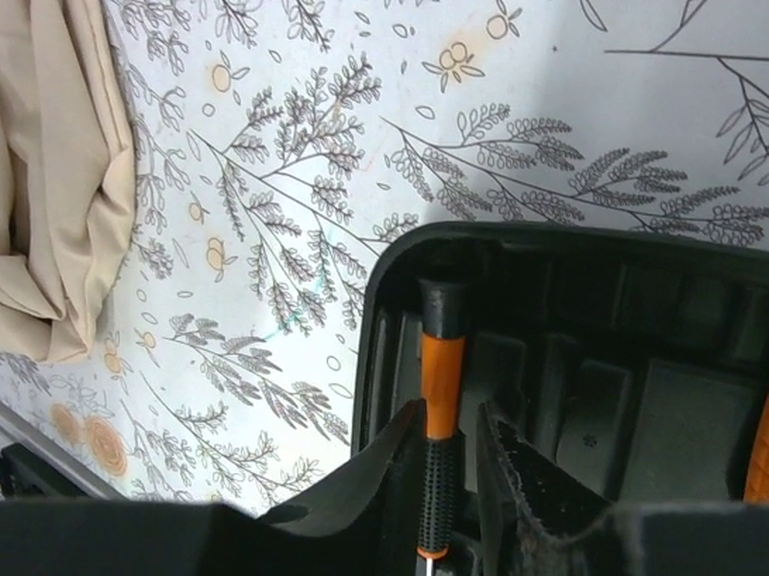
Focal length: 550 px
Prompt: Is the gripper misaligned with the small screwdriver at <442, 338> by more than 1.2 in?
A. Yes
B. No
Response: B

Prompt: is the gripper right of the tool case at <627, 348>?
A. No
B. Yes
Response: A

